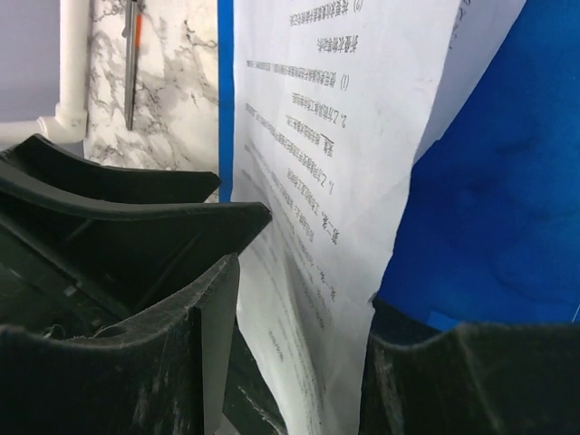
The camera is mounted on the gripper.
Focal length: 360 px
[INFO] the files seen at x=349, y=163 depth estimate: 4.2 in.
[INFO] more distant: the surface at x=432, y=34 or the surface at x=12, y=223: The surface at x=12, y=223.
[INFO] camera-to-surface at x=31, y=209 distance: 5.1 in.
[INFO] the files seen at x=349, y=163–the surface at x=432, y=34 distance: 1.6 in.
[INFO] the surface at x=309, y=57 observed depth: 5.2 in.
